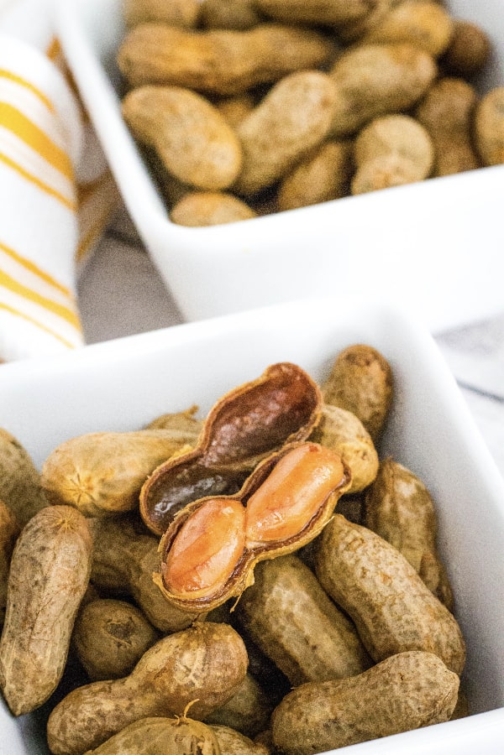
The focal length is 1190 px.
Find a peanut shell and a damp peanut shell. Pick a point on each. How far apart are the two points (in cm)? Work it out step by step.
Peanut shell: pixel (385, 595), depth ≈ 20.4 cm
Damp peanut shell: pixel (233, 441), depth ≈ 21.7 cm
Difference across the image ≈ 3.7 cm
Depth difference = 21.7 - 20.4 = 1.3 cm
Straight-line distance = sqrt(difference across the image^2 + depth difference^2) = sqrt(3.7^2 + 1.3^2) = 3.9 cm
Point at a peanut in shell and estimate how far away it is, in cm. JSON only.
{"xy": [220, 55], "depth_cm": 30.1}
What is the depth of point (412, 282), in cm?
28.3
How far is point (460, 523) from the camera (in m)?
0.215
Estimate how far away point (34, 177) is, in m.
0.287
